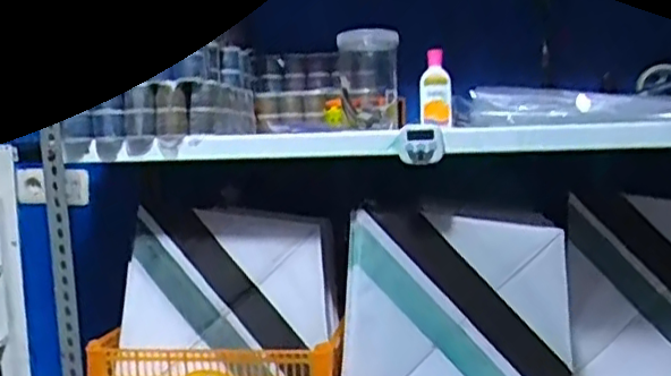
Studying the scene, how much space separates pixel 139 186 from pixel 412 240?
0.473 meters

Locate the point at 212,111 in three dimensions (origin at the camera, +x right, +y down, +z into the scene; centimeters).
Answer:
(-18.7, -11.6, 106.5)

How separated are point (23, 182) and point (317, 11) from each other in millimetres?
760

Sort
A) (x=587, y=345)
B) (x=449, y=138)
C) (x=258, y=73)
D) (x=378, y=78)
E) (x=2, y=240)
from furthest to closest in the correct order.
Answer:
(x=2, y=240) → (x=258, y=73) → (x=587, y=345) → (x=378, y=78) → (x=449, y=138)

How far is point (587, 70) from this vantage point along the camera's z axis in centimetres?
114.4

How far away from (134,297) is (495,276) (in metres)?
0.604

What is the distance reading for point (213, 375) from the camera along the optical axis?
1093 mm

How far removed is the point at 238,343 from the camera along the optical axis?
3.794ft

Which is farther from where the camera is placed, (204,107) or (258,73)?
(258,73)

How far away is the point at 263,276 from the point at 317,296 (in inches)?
3.73

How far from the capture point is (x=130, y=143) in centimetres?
107.3

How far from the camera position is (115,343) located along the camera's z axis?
45.88 inches

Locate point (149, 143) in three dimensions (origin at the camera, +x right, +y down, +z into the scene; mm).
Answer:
(-286, -69, 1075)

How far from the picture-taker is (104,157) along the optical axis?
1086 millimetres

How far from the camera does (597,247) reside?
123.6 centimetres

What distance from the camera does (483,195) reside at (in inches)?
47.31

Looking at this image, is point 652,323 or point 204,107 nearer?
point 204,107

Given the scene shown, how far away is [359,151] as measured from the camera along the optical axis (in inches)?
40.30

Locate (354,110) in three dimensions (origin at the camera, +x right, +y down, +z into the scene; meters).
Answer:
(0.029, -0.122, 1.098)

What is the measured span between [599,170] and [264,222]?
0.548 metres

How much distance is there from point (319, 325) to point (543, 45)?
610 millimetres

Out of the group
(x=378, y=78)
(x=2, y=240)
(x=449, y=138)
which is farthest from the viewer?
(x=2, y=240)
